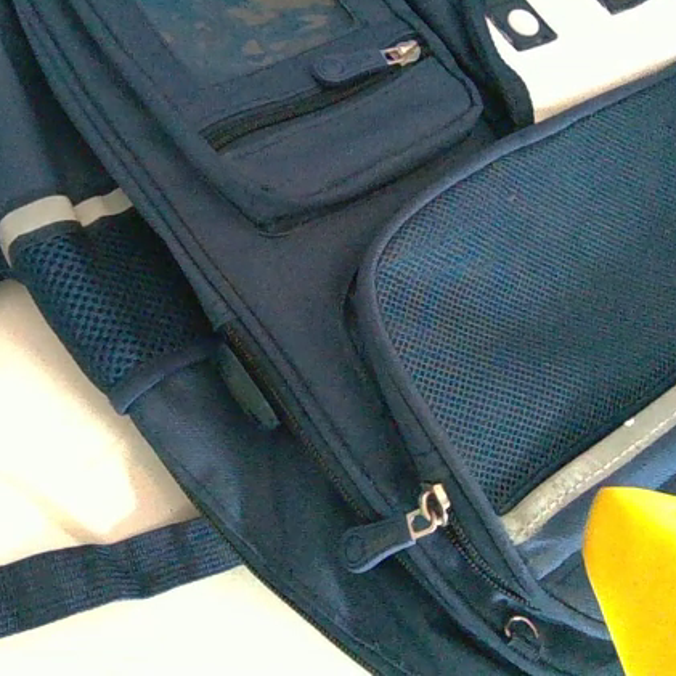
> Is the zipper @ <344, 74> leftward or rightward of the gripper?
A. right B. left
A
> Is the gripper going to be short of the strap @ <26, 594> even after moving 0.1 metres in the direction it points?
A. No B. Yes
A
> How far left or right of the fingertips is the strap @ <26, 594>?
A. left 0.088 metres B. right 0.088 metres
A
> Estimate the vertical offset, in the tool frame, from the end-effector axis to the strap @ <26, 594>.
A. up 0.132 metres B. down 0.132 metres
B
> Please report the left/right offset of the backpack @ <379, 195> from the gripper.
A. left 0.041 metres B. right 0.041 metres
B
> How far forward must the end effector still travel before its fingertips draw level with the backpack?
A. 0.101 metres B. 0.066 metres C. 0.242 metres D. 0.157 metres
D
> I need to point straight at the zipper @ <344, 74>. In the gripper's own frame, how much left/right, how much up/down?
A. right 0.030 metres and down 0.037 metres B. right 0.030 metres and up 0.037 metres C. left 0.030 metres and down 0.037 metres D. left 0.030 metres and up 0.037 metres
B
